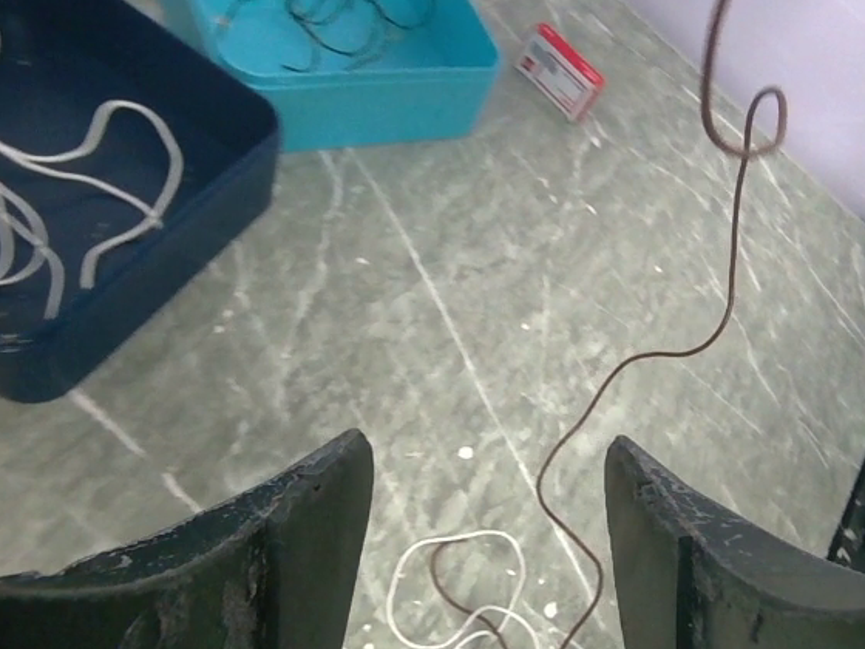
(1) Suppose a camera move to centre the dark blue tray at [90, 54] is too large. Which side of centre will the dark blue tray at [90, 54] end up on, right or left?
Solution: right
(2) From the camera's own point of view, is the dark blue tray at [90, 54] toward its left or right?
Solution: left
